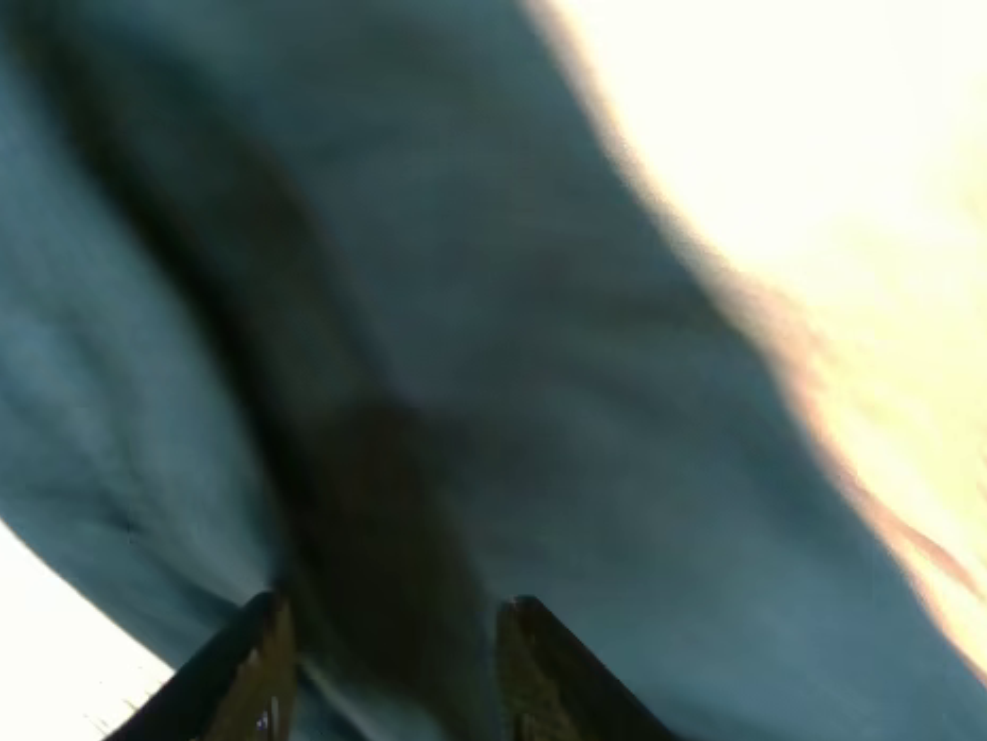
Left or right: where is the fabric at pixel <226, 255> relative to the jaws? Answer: left
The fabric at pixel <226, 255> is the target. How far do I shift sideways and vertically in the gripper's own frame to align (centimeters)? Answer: left: 2.9 centimeters / up: 4.2 centimeters
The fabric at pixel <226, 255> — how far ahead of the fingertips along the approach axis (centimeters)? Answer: about 4.3 centimeters
